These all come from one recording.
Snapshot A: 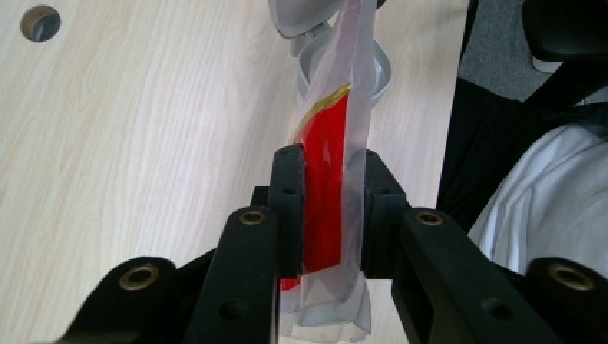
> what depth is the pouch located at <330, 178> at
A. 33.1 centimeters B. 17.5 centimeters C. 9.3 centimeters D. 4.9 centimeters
C
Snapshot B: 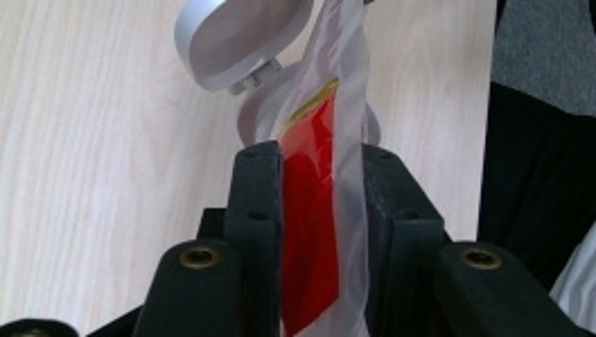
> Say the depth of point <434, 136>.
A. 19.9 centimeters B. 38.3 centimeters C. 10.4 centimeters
B
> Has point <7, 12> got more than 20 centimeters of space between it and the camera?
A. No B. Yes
B
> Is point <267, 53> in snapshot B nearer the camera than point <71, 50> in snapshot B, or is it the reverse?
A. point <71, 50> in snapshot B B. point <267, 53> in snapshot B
B
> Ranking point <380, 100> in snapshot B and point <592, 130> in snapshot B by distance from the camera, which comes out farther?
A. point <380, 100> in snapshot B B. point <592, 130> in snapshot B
B
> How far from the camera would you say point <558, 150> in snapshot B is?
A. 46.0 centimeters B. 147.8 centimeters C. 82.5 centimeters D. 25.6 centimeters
A
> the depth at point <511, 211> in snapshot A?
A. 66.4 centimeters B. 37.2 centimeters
B
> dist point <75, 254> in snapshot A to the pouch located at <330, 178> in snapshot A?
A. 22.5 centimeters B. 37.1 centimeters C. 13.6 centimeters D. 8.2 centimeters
B
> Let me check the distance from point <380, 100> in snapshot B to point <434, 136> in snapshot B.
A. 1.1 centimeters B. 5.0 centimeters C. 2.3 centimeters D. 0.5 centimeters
B
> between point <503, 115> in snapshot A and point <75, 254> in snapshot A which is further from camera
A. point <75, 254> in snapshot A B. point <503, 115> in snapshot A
B
